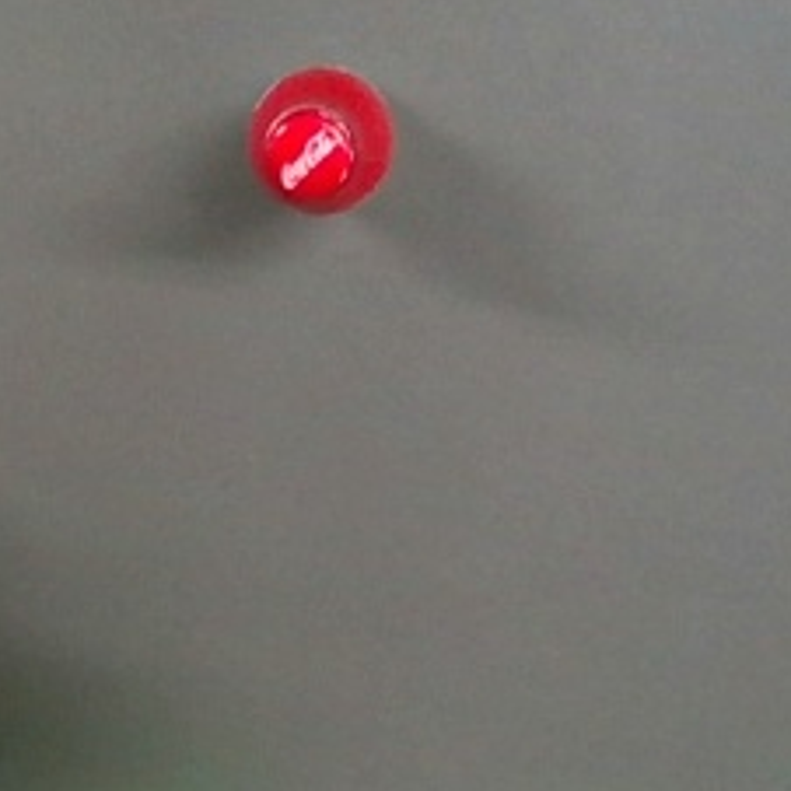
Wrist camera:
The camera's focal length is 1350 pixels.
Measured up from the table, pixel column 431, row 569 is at 0.0 centimetres.
